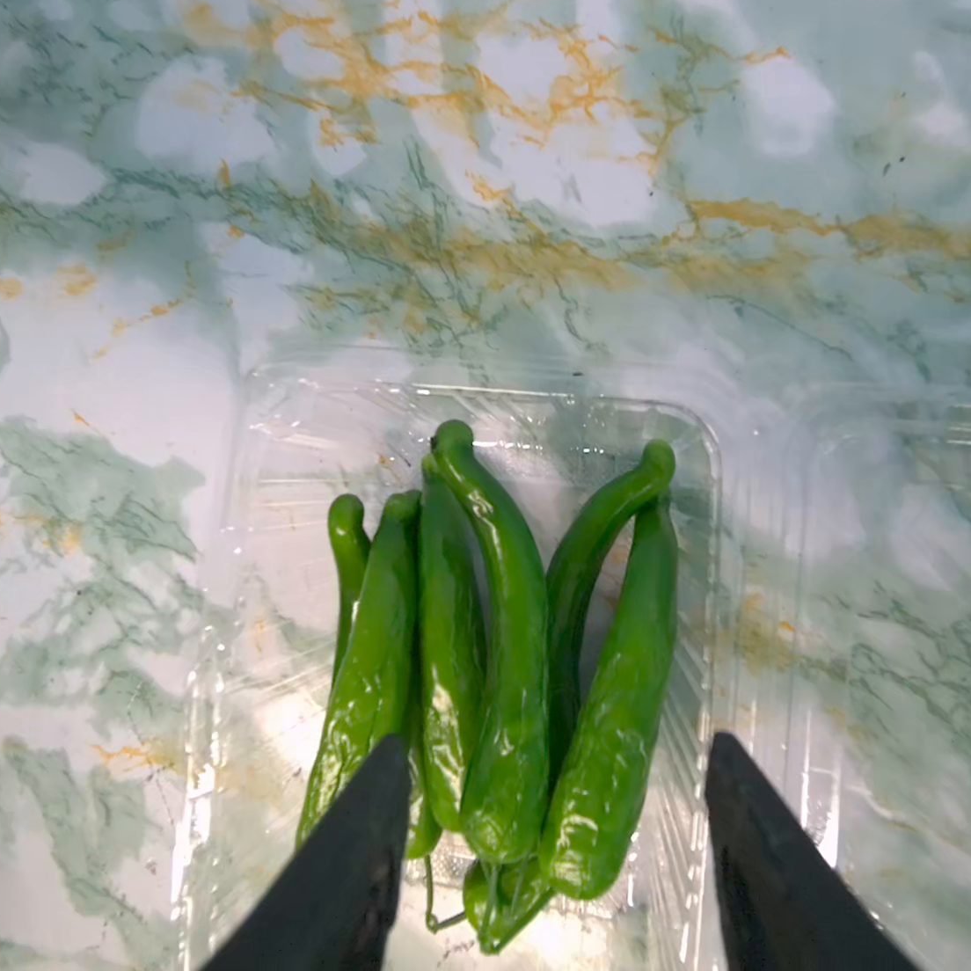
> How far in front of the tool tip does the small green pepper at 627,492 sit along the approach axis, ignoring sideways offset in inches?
3.6in
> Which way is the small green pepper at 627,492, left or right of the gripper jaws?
right
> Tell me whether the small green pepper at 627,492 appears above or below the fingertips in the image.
above
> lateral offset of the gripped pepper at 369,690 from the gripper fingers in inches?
left by 1.8in
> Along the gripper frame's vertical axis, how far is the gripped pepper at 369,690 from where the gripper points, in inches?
down by 1.6in
